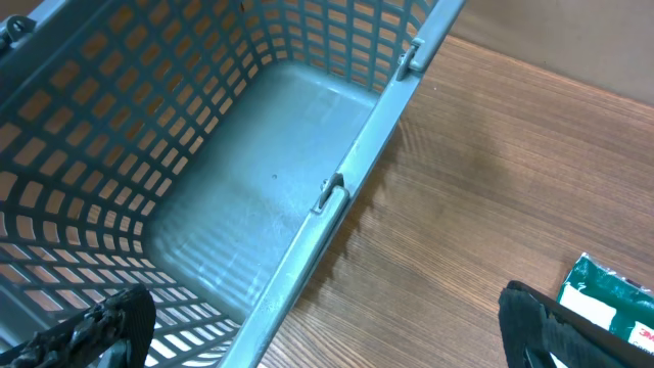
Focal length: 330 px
<question>checking depth order, the point at x=565, y=64 or the point at x=287, y=337 nearer the camera? Tell me briefly.</question>
<answer>The point at x=287, y=337 is the nearer one.</answer>
<question>how about the point at x=588, y=31, is it farther than 30cm from the camera
Write 1 for yes and 0 for no.</question>
<answer>1</answer>
<question>Compare the depth of the point at x=187, y=96 and the point at x=78, y=101. Which is farther? Tell me briefly.</question>
<answer>The point at x=187, y=96, it's more distant.</answer>
<question>How far would I have to move to get from the point at x=589, y=61 to the point at x=187, y=96 in a straight line, in cm? Roughly is fine. Tell me briefly.</question>
<answer>That's roughly 57cm.</answer>
<question>Give me the direct distance from the point at x=565, y=64 to the point at x=588, y=71. (Unit: cm) Roughly is fine. Tell me briefly.</question>
<answer>They're about 3cm apart.</answer>
